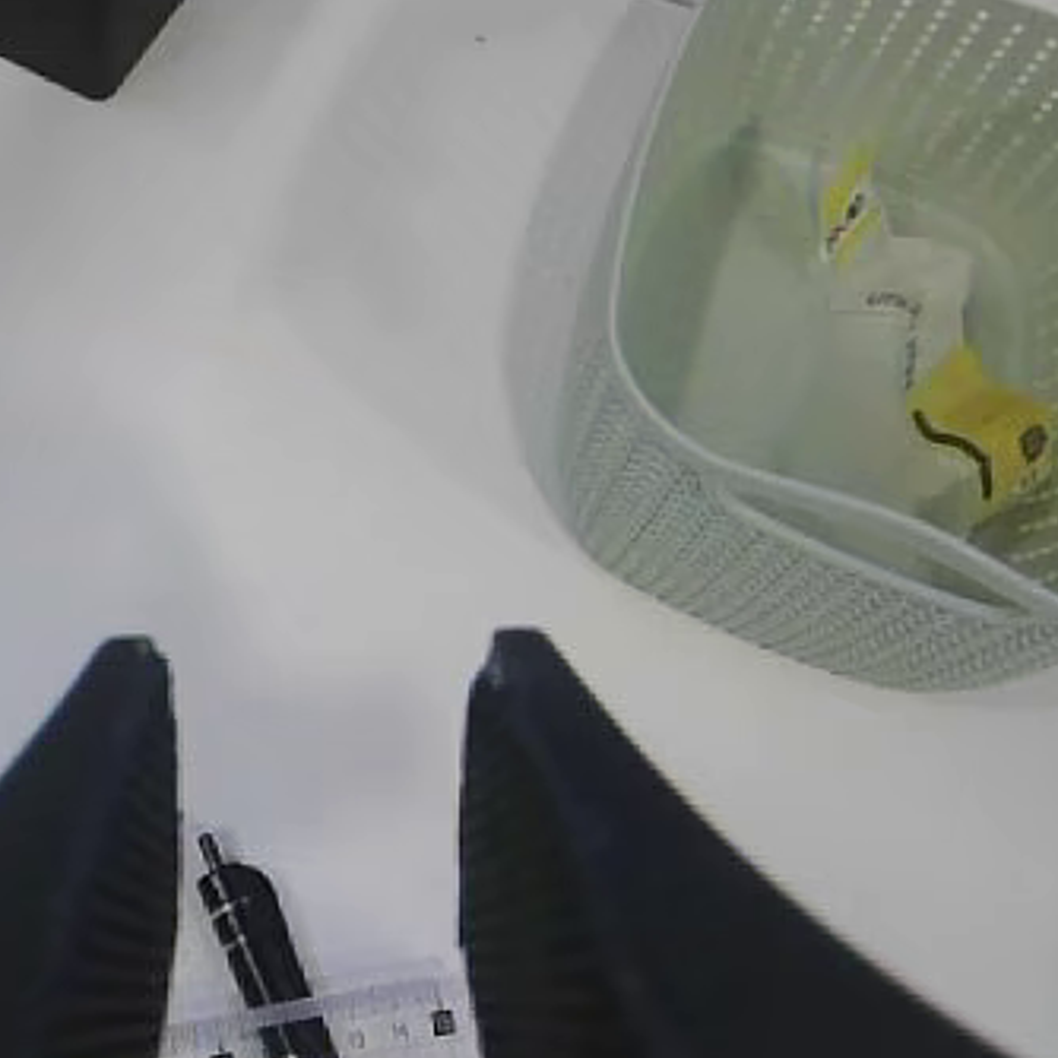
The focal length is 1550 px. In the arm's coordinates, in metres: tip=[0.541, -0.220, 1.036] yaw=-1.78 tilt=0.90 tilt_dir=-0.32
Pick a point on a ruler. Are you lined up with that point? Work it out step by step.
Ruler: pixel (308, 1050)
Where the gripper would land if lowered straight down: (134, 981)
Offset right in the image ≈ 0.037 m
Offset up in the image ≈ -0.015 m
Image right, in the arm's axes = (cos(yaw), sin(yaw)) = (cos(-1.78), sin(-1.78)) = (-0.208, -0.978)
Image up, in the arm's axes = (-sin(yaw), cos(yaw)) = (0.978, -0.208)
Move = offset right × image right + offset up × image up = 0.037 × (-0.208, -0.978) + (-0.015) × (0.978, -0.208) = (-0.022, -0.033) m
New position = tip + move = (0.541, -0.220) + (-0.022, -0.033) = (0.519, -0.253) m
Distance to move = √((-0.022)² + (-0.033)²) = 0.040 m
Lined up (within 0.02 m)? 0.040 ≥ 0.02, so no
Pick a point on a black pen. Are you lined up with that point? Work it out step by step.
Black pen: pixel (264, 939)
Where the gripper would land if lowered straight down: (134, 981)
Offset right in the image ≈ 0.028 m
Offset up in the image ≈ 0.008 m
Image right, in the arm's axes = (cos(yaw), sin(yaw)) = (cos(-1.78), sin(-1.78)) = (-0.208, -0.978)
Image up, in the arm's axes = (-sin(yaw), cos(yaw)) = (0.978, -0.208)
Move = offset right × image right + offset up × image up = 0.028 × (-0.208, -0.978) + 0.008 × (0.978, -0.208) = (0.002, -0.029) m
New position = tip + move = (0.541, -0.220) + (0.002, -0.029) = (0.543, -0.249) m
Distance to move = √(0.002² + (-0.029)²) = 0.029 m
Lined up (within 0.02 m)? 0.029 ≥ 0.02, so no
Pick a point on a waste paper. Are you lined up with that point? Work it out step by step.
Waste paper: pixel (910, 334)
Where the gripper would land if lowered straight down: (134, 981)
Offset right in the image ≈ 0.224 m
Offset up in the image ≈ 0.181 m
Image right, in the arm's axes = (cos(yaw), sin(yaw)) = (cos(-1.78), sin(-1.78)) = (-0.208, -0.978)
Image up, in the arm's axes = (-sin(yaw), cos(yaw)) = (0.978, -0.208)
Move = offset right × image right + offset up × image up = 0.224 × (-0.208, -0.978) + 0.181 × (0.978, -0.208) = (0.130, -0.257) m
New position = tip + move = (0.541, -0.220) + (0.130, -0.257) = (0.671, -0.477) m
Distance to move = √(0.130² + (-0.257)²) = 0.288 m
Lined up (within 0.02 m)? 0.288 ≥ 0.02, so no
